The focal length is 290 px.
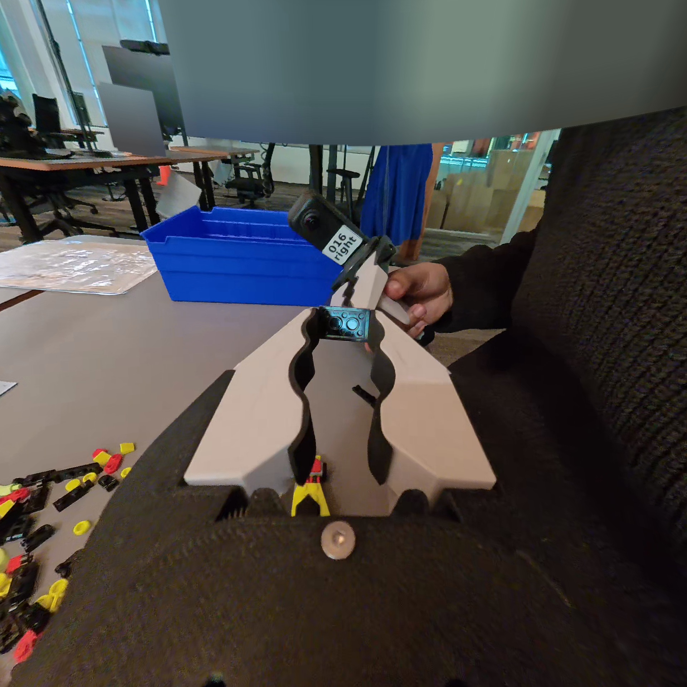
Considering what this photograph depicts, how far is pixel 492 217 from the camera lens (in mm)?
3942

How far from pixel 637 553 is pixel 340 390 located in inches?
9.21

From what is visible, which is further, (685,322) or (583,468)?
(583,468)

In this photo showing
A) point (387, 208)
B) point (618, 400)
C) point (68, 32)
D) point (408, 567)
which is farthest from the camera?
point (68, 32)

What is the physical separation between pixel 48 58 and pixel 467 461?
27.696 ft

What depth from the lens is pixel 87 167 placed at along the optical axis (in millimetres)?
1757

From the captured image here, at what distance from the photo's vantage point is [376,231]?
1.891 metres

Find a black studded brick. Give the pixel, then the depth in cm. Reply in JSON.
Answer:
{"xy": [347, 324], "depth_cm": 13.8}

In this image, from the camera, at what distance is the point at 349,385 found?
32.4 centimetres

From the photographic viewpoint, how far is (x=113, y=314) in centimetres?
40.1

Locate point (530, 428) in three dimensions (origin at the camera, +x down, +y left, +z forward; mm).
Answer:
(60, -133, 205)

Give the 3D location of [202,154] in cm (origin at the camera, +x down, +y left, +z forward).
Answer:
(-202.8, 151.7, 309.7)

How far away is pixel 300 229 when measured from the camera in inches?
11.94

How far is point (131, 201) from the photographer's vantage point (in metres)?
2.634

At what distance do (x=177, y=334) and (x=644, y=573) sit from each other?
44.1 centimetres

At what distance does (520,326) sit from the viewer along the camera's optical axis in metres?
0.253

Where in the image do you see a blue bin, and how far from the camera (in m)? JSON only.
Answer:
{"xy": [238, 260], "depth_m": 0.407}

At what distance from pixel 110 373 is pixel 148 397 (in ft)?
0.208

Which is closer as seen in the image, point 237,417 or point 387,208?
point 237,417
